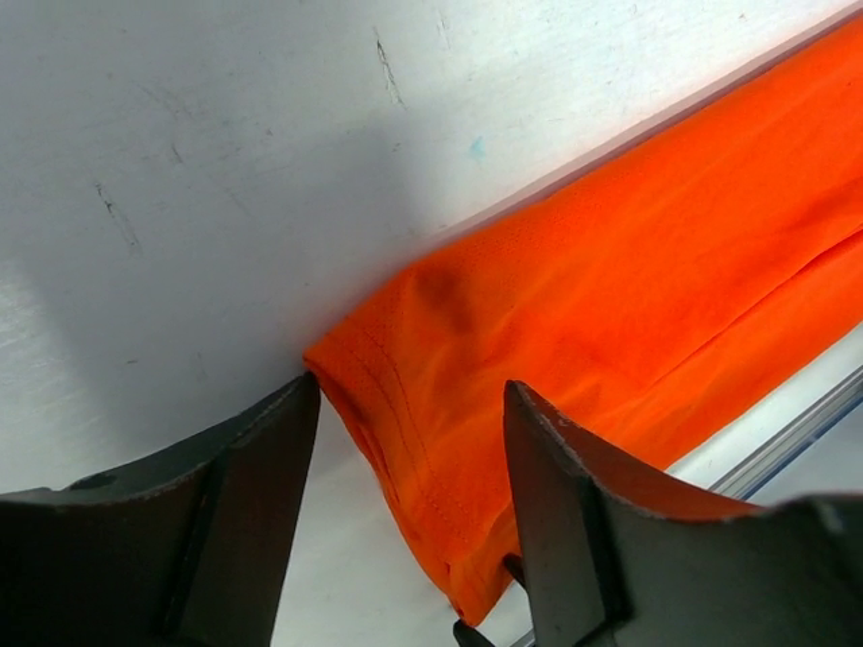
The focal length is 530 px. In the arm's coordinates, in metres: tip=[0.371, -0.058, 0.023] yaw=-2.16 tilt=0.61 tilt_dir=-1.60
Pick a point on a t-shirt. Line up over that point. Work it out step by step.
T-shirt: at (607, 268)
Going straight down, the gripper lands at: (394, 373)
Offset right in the image ~ 0.086 m
Offset up in the image ~ 0.012 m
Image right, in the arm's axes = (cos(yaw), sin(yaw)) = (cos(-2.16), sin(-2.16)) = (-0.556, -0.831)
Image up, in the arm's axes = (-sin(yaw), cos(yaw)) = (0.831, -0.556)
Move = offset right * image right + offset up * image up = 0.086 * (-0.556, -0.831) + 0.012 * (0.831, -0.556) = (-0.038, -0.078) m
New position = tip + move = (0.371, -0.058) + (-0.038, -0.078) = (0.333, -0.136) m
Distance to move = sqrt((-0.038)**2 + (-0.078)**2) = 0.087 m
Already lined up (within 0.02 m)? 0.087 >= 0.02, so no
